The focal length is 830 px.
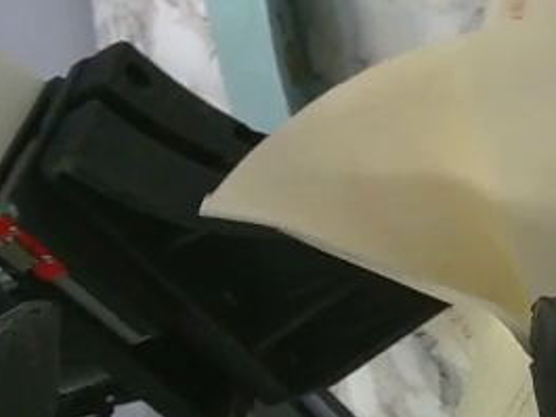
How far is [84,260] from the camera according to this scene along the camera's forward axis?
0.191 meters

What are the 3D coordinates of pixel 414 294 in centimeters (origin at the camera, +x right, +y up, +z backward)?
(3.7, -2.3, -22.0)

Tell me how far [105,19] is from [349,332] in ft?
1.937

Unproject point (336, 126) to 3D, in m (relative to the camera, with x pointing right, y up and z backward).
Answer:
(0.013, 0.017, -0.173)

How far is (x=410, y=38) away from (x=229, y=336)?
0.115m

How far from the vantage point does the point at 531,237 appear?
0.586ft

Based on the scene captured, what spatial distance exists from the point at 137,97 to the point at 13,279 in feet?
0.173

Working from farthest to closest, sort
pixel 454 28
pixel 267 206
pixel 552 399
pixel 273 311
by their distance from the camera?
pixel 454 28 > pixel 273 311 > pixel 267 206 > pixel 552 399

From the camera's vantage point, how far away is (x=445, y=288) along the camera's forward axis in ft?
0.566

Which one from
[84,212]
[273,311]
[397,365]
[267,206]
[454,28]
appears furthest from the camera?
[397,365]

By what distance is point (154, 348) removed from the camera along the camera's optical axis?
21.7cm

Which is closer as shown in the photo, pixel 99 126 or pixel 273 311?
pixel 99 126

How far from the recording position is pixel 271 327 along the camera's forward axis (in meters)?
0.217

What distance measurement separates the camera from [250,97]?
416mm

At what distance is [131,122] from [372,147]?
0.216 ft

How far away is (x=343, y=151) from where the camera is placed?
17.1 cm

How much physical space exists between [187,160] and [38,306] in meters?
0.070

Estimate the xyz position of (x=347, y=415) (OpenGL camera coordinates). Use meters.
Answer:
(0.033, -0.098, -0.386)

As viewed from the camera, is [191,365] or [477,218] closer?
[477,218]

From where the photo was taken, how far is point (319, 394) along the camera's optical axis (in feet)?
1.346

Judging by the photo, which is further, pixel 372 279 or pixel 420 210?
pixel 372 279

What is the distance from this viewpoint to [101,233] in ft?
0.640
